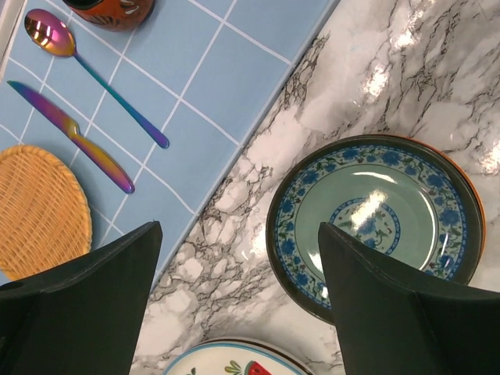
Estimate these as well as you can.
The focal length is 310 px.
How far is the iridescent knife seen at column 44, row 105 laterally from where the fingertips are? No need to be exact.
238 millimetres to the left.

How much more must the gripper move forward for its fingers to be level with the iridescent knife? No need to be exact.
224 millimetres.

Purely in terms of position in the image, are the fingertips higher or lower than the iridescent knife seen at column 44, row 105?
Lower.

